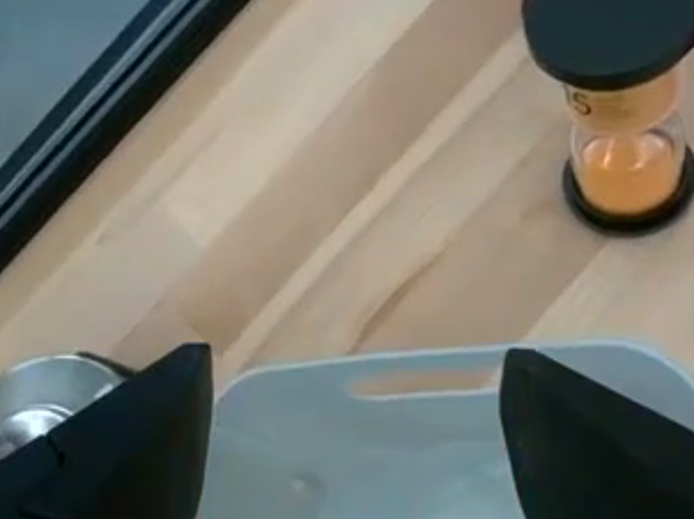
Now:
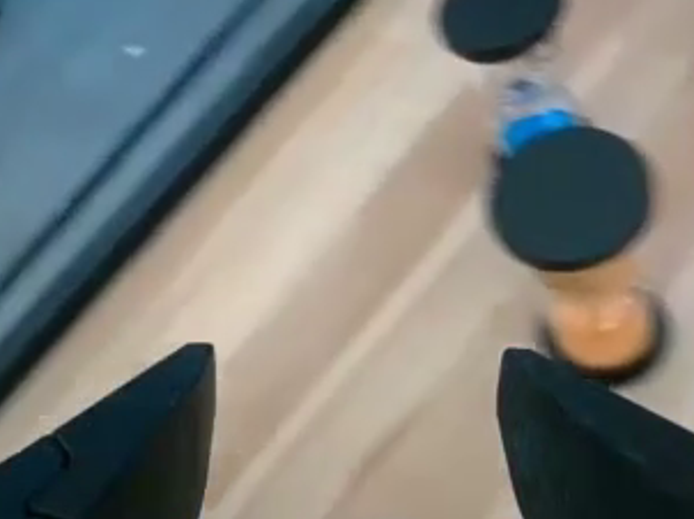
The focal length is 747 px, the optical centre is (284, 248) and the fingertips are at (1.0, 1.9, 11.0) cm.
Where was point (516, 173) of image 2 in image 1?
out of view
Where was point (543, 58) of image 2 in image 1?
out of view
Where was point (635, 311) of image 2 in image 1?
[664, 155]
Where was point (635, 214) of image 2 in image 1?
[690, 24]
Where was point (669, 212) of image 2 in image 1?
out of view
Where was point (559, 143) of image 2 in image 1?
out of view
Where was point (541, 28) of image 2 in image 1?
out of view
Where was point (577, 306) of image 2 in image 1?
[606, 140]
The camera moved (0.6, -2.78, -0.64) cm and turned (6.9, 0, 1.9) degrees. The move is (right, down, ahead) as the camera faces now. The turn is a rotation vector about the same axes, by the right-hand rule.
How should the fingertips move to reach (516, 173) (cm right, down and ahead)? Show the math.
Match in image 1: out of view, so can't triangulate
Estimated depth ≈ 22.3 cm
Right of the camera = (x - centre x) × depth / focal length = (516 - 284) × 22.3 / 747 = 6.9 cm
Down from the camera = (y - centre y) × depth / focal length = (173 - 248) × 22.3 / 747 = -2.2 cm
Offset = (right, down, depth) - fingertips = (6.9, -2.2, 22.3) - (1.0, 1.9, 11.0) = (5.9, -4.1, 11.3) cm
Is that point where the fingertips would close? no
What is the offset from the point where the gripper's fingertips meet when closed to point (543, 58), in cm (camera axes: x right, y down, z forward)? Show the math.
Match in image 1: out of view, so can't triangulate
Estimated depth ≈ 26.4 cm
Right of the camera = (x - centre x) × depth / focal length = (543 - 284) × 26.4 / 747 = 9.2 cm
Down from the camera = (y - centre y) × depth / focal length = (58 - 248) × 26.4 / 747 = -6.7 cm
Offset = (right, down, depth) - fingertips = (9.2, -6.7, 26.4) - (1.0, 1.9, 11.0) = (8.2, -8.6, 15.4) cm
Is that point where the fingertips would close? no
